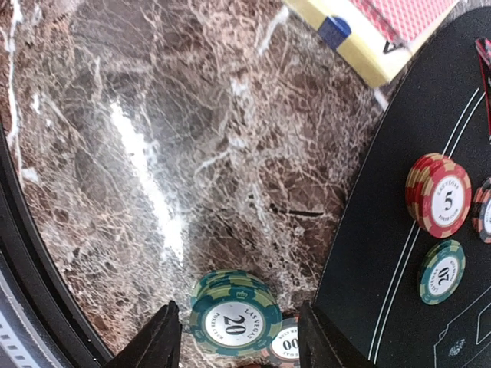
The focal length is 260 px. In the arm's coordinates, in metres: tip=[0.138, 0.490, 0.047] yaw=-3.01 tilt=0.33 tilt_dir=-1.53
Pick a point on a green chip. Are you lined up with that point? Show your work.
Green chip: pixel (235, 320)
Going straight down, the gripper lands at: (239, 311)
Gap right in the image ~ -0.001 m
Gap up in the image ~ -0.004 m
Image right, in the arm's axes = (cos(yaw), sin(yaw)) = (cos(-3.01), sin(-3.01)) = (-0.991, -0.131)
Image up, in the arm's axes = (-sin(yaw), cos(yaw)) = (0.131, -0.991)
Move = gap right * image right + gap up * image up = -0.001 * (-0.991, -0.131) + (-0.004) * (0.131, -0.991) = (0.000, 0.004) m
Target = tip + move = (0.138, 0.490) + (0.000, 0.004) = (0.138, 0.494) m
Distance to move = sqrt(0.000**2 + 0.004**2) = 0.004 m
Lined up (within 0.02 m)? 0.004 < 0.02, so yes
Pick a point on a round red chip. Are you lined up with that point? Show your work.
Round red chip: pixel (447, 192)
Going straight down, the gripper lands at: (239, 311)
Gap right in the image ~ 0.108 m
Gap up in the image ~ 0.045 m
Image right, in the arm's axes = (cos(yaw), sin(yaw)) = (cos(-3.01), sin(-3.01)) = (-0.991, -0.131)
Image up, in the arm's axes = (-sin(yaw), cos(yaw)) = (0.131, -0.991)
Move = gap right * image right + gap up * image up = 0.108 * (-0.991, -0.131) + 0.045 * (0.131, -0.991) = (-0.101, -0.059) m
Target = tip + move = (0.138, 0.490) + (-0.101, -0.059) = (0.037, 0.431) m
Distance to move = sqrt((-0.101)**2 + (-0.059)**2) = 0.117 m
Lined up (within 0.02 m)? 0.117 >= 0.02, so no
